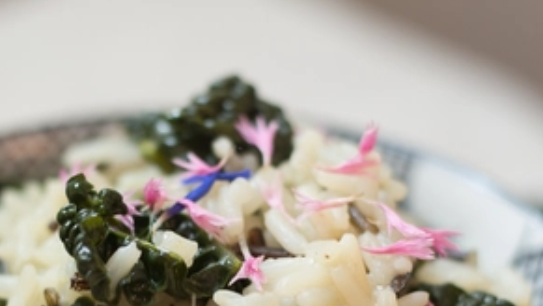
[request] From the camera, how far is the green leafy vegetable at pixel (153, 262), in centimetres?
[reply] 25 centimeters.
